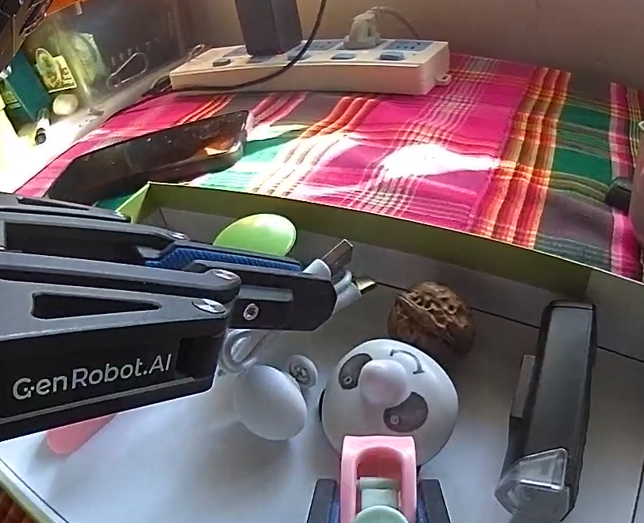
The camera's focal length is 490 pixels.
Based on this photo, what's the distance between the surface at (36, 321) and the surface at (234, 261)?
about 8.8 centimeters

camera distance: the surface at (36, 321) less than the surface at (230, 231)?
yes

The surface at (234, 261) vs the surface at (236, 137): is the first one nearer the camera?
yes

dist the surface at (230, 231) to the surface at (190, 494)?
about 9.9 centimeters

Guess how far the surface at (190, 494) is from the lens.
about 14.3 centimeters

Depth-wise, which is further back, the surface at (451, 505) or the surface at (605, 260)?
the surface at (605, 260)

